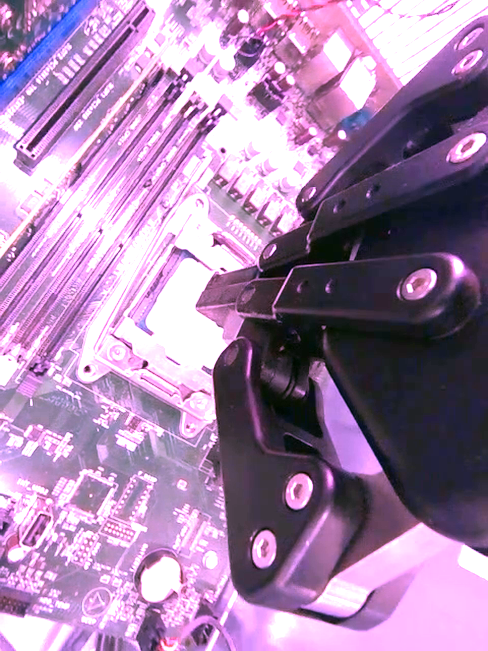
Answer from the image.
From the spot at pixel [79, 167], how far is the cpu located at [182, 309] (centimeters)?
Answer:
7.6 cm or so.
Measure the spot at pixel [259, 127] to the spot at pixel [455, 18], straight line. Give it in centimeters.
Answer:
roughly 10.1 cm
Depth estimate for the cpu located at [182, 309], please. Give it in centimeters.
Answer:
Around 18.9 cm.
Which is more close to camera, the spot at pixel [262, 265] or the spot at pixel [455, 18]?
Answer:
the spot at pixel [262, 265]
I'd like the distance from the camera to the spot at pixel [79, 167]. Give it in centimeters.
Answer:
17.2 cm from the camera.
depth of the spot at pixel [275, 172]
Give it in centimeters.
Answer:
It's about 22.4 cm away.
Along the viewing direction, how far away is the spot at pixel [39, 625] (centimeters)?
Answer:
Approximately 18.0 cm.
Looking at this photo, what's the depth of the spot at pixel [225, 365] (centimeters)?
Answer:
11.2 cm, roughly.
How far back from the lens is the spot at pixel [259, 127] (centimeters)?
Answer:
I'd say 21.9 cm.
